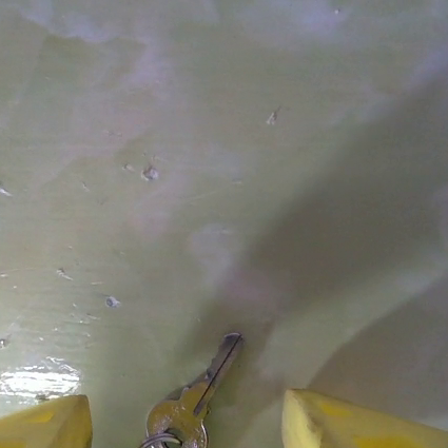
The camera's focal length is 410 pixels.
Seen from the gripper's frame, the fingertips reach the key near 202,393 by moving 0.4cm right, 0.1cm up and 0.4cm forward.
